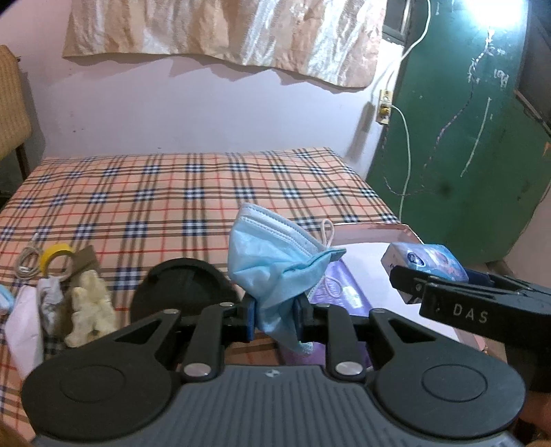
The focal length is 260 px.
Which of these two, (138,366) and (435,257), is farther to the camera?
(435,257)

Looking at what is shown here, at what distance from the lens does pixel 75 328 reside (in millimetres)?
181

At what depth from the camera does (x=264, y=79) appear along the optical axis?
89.0 cm

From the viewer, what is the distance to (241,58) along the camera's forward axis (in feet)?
2.56

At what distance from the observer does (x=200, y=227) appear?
1.338 feet

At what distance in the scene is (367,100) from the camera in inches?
40.44

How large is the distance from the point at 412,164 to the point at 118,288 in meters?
1.08

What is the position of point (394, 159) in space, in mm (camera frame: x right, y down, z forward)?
(547, -348, 1058)

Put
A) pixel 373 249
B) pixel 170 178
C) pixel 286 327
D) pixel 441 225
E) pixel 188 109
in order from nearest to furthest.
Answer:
pixel 286 327 → pixel 373 249 → pixel 170 178 → pixel 441 225 → pixel 188 109

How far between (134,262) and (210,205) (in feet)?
0.58

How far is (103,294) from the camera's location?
21.8 centimetres

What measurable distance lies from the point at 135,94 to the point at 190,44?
29.3 centimetres

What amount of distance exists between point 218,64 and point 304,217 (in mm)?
754

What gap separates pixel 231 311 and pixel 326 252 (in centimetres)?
7.0

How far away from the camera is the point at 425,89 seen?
80.2cm

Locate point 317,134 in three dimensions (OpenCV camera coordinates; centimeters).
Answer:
(19.2, -46.0, 110.4)

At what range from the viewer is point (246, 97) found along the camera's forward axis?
92.6cm

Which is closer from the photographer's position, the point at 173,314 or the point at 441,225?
the point at 173,314

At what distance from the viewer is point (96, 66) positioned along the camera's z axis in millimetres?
656

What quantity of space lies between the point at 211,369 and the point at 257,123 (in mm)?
1080

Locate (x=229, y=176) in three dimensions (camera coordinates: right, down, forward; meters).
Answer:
(-0.097, -0.123, 0.533)

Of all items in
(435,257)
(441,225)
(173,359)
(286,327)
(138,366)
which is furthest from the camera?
(441,225)

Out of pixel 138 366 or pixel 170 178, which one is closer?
pixel 138 366
